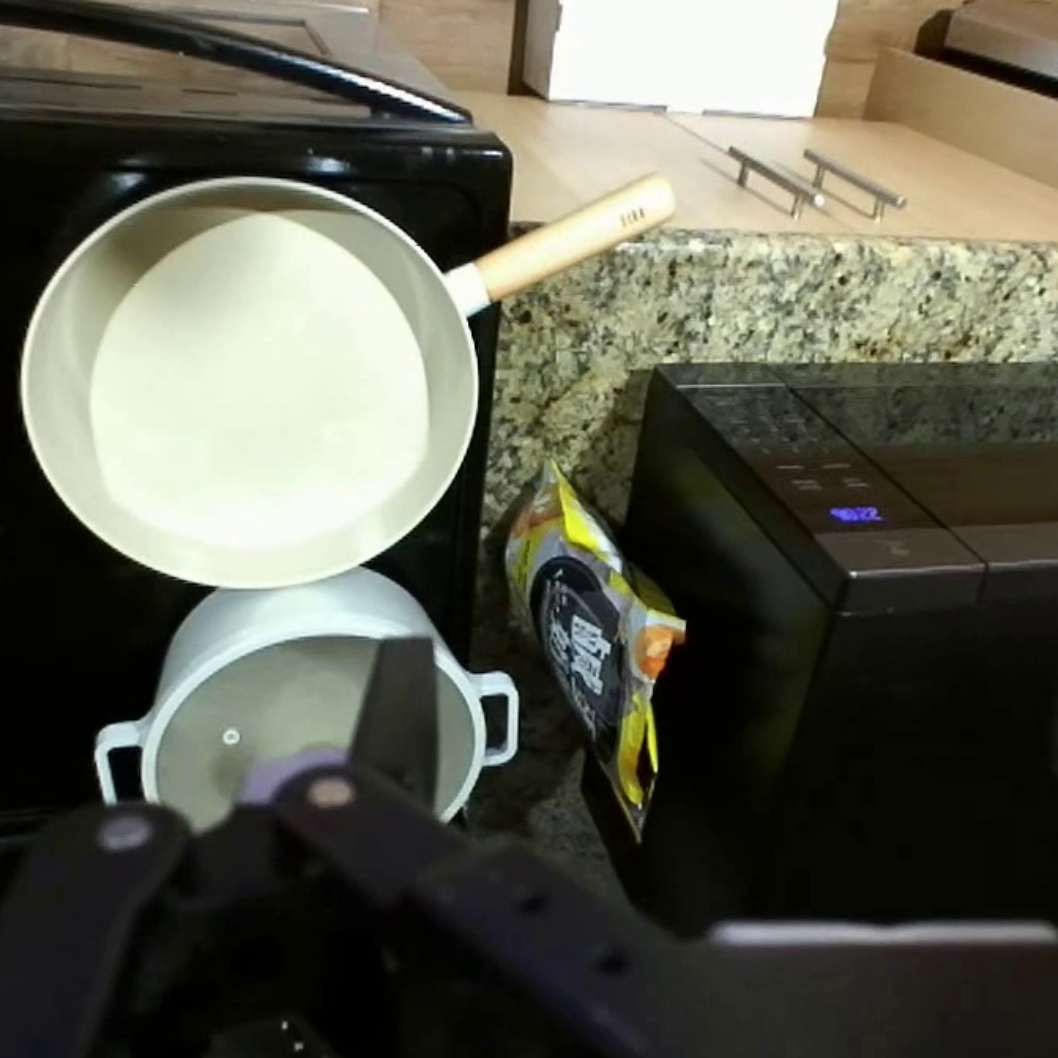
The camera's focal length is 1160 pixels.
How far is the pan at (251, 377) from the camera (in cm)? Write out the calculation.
Physical span ≈ 26.2 cm
Edges: (346, 197), (347, 567)
Span in pixels = √((347 - 346)² + (567 - 197)²) = 370 px
Depth = focal length · physical span / span in pixels = 1160 · 26.2 / 370 = 82.1 cm
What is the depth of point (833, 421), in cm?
89.8
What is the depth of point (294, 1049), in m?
0.890
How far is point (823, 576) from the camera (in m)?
0.707
